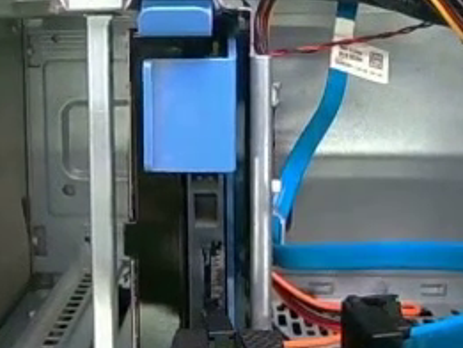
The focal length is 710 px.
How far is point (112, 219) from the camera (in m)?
0.169
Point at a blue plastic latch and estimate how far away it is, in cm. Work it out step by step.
Position in the image: (188, 91)
Opposite edges: (189, 59), (189, 173)
Size in pixels = 173 - 59 = 114 px
Actual size: about 2.6 cm
Depth = focal length * actual size / size in pixels = 710 * 2.6 / 114 = 16.2 cm
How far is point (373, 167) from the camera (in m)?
0.318
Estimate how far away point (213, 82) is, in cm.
16.1
